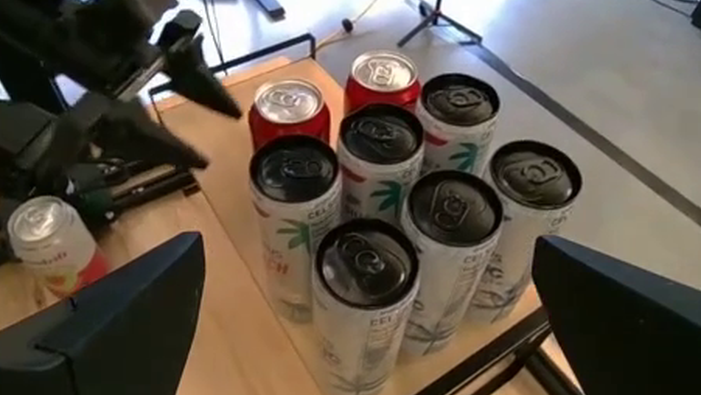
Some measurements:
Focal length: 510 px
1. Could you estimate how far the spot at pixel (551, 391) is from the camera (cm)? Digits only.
52.0
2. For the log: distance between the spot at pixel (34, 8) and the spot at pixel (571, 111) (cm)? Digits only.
207.3
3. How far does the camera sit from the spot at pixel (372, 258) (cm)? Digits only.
26.7
